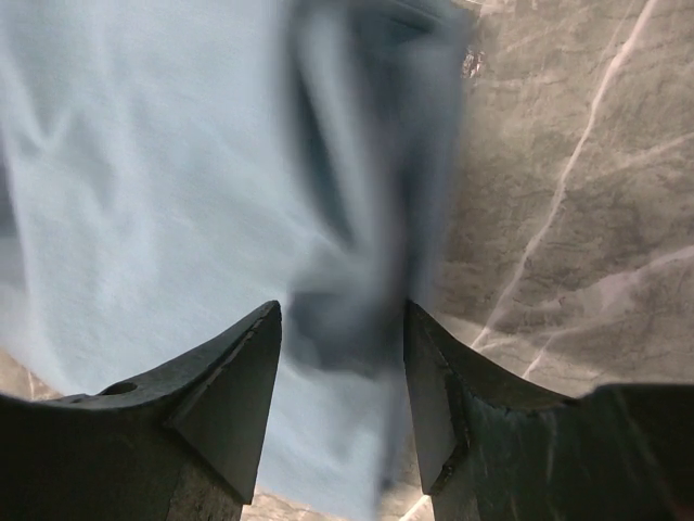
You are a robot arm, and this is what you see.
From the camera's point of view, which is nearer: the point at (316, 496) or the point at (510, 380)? Looks like the point at (510, 380).
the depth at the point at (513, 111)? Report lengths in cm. 12.2 cm.
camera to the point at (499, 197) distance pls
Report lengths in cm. Looks like 13.3 cm.
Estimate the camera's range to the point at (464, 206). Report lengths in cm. That's 13.8 cm.
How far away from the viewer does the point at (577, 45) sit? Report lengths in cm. Depth: 11.0 cm.
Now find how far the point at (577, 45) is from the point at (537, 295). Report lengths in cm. Estimated: 7.4 cm.
